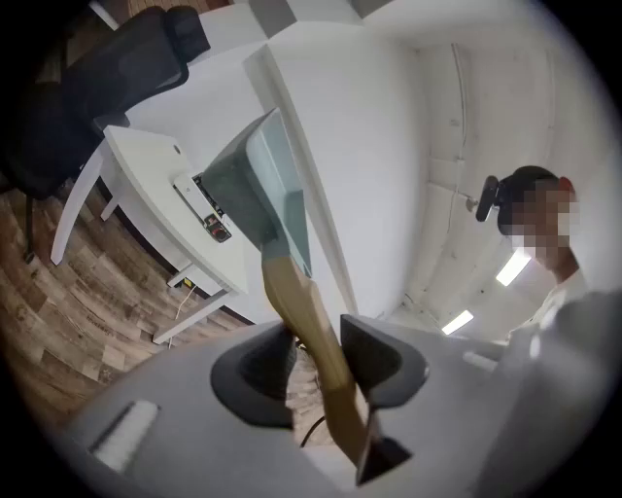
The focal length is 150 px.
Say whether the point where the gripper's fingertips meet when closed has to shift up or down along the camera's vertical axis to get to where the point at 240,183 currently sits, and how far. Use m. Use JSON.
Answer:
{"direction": "up", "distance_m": 0.086}

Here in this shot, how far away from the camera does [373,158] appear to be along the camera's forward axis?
110.9cm

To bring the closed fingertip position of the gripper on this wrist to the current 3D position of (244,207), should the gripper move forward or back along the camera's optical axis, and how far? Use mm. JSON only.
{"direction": "back", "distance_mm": 34}

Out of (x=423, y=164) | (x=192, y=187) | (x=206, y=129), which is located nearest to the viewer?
(x=192, y=187)

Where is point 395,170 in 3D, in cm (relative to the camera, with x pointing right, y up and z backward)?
(84.9, 78.7, -128.2)

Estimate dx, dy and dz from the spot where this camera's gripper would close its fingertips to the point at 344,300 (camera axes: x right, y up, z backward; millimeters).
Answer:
(518, -793, -2149)

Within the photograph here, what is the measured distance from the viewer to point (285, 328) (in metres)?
0.083

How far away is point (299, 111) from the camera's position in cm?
71.5

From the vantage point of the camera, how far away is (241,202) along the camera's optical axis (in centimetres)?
7.4

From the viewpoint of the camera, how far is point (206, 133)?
26.49 inches

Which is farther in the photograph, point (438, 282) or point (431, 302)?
point (431, 302)

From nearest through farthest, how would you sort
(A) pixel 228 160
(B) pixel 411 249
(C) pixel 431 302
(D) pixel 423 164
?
(A) pixel 228 160
(D) pixel 423 164
(B) pixel 411 249
(C) pixel 431 302

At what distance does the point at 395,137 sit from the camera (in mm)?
1090

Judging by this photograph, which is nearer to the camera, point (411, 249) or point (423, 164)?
point (423, 164)

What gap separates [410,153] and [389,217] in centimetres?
77.0

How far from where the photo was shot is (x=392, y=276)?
2.404m

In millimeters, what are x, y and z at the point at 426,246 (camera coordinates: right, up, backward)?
(2078, 20, -2279)

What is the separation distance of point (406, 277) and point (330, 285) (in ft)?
6.749

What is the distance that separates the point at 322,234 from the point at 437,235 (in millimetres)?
2019

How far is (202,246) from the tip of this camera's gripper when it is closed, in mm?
539

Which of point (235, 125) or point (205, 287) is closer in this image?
point (235, 125)

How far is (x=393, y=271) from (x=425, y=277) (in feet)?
3.425

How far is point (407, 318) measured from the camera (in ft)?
11.178

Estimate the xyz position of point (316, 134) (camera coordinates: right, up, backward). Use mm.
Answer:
(30, 751, -834)

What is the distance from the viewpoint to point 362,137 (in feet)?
3.194

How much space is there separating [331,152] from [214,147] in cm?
80.2

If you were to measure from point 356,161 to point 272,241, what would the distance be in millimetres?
1249
